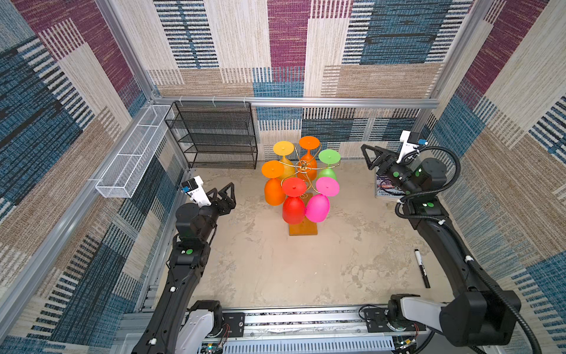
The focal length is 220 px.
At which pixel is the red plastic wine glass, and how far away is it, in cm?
(293, 209), 75.8 cm
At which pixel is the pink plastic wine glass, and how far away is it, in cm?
(317, 211), 78.4 cm
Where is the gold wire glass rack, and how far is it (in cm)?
(304, 228), 96.1 cm
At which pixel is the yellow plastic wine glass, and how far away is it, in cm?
(284, 148), 80.6 cm
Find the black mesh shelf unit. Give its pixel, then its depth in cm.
(209, 134), 112.6 cm
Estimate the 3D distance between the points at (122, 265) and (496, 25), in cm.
144.9
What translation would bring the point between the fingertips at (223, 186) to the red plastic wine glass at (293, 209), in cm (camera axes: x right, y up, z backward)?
23.3, -7.9, -1.5
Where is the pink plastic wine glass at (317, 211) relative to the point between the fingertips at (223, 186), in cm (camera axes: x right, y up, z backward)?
31.6, -8.7, -4.1
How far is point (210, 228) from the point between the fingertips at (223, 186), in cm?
16.3
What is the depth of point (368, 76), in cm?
91.5
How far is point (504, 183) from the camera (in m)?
0.678
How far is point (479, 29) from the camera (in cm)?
75.9
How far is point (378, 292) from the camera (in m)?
0.817
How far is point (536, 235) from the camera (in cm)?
59.4
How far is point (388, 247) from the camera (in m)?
0.925
